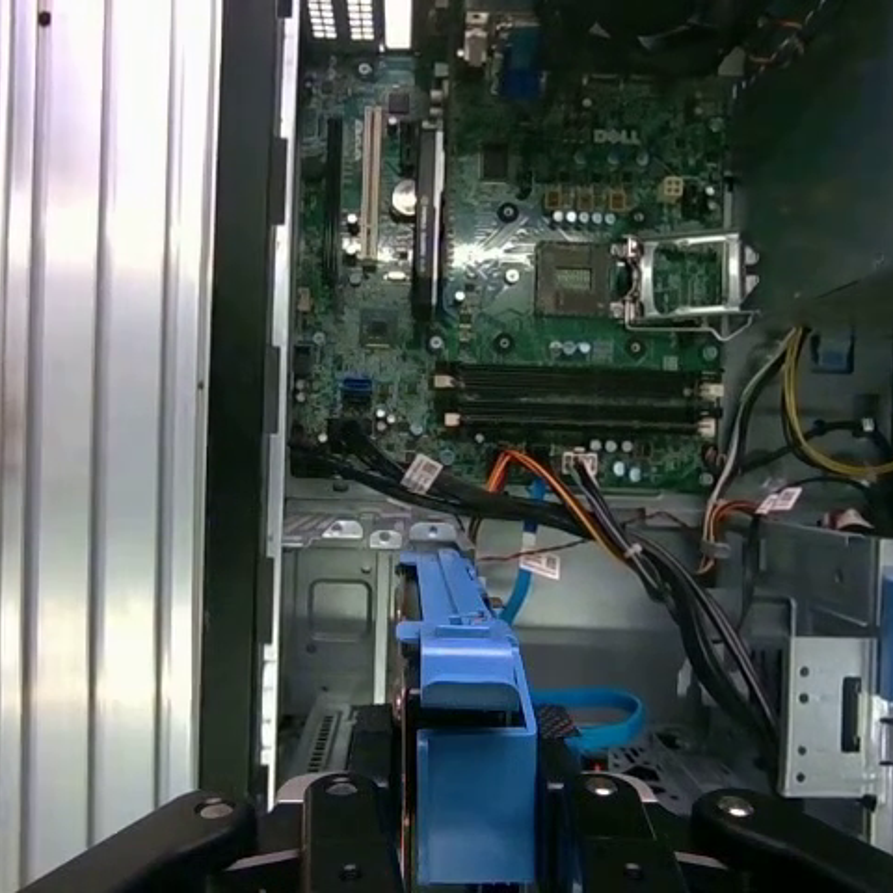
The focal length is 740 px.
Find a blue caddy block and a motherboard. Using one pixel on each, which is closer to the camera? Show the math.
Blue caddy block: at (475, 773), depth ~ 12.8 cm
Motherboard: at (482, 194), depth ~ 42.2 cm
Comparison: 12.8 < 42.2
Closer to the camera: blue caddy block
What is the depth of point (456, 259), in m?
0.42
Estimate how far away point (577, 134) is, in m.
0.42
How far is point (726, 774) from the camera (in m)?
0.39
